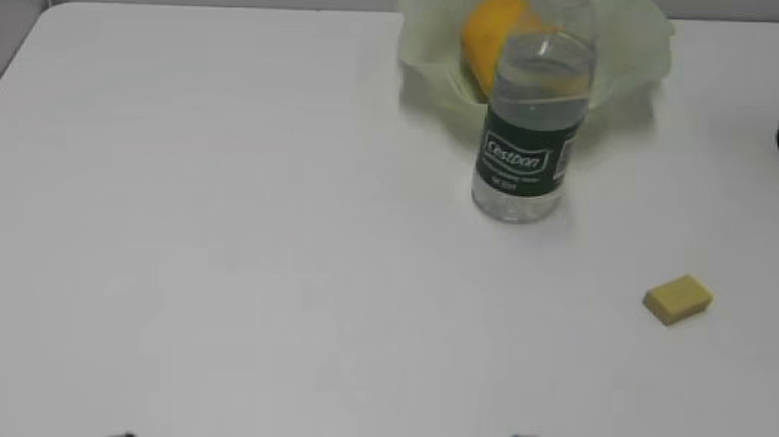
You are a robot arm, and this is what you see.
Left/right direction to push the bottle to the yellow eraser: right.
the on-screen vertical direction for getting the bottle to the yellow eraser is down
